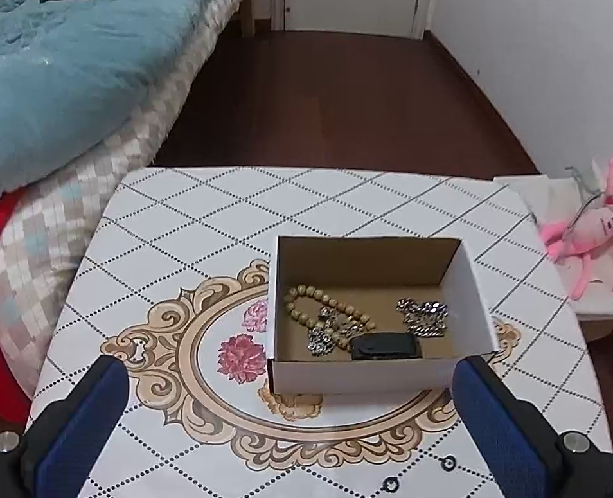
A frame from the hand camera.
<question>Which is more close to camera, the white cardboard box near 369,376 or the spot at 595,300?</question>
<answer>white cardboard box near 369,376</answer>
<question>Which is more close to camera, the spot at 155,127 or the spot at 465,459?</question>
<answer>spot at 465,459</answer>
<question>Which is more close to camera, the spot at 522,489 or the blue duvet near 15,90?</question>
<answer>spot at 522,489</answer>
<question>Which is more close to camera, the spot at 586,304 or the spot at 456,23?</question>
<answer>spot at 586,304</answer>
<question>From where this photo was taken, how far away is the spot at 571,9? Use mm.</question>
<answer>824</answer>
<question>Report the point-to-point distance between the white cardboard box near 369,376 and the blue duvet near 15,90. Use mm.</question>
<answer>515</answer>
